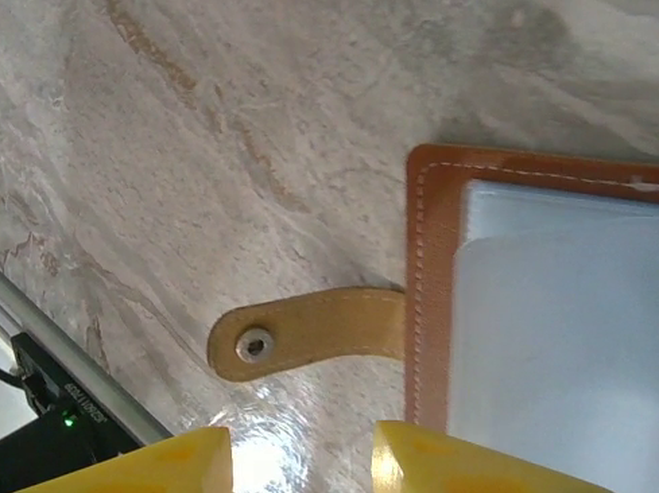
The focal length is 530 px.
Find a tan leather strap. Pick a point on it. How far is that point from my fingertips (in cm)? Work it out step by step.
Where the fingertips would meet: at (302, 447), depth ≈ 9.3 cm
Tan leather strap: at (266, 338), depth ≈ 13.5 cm
Forward = object depth − fingertip depth = 13.5 − 9.3 = 4.2 cm
Right of the fingertips ≈ -0.9 cm
Down from the fingertips ≈ -1.2 cm
Straight-line distance = √(forward² + right² + down²) = √(4.2² + (-0.9)² + (-1.2)²) = 4.5 cm
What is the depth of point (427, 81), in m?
0.113
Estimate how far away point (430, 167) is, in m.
0.114
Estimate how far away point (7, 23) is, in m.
0.234
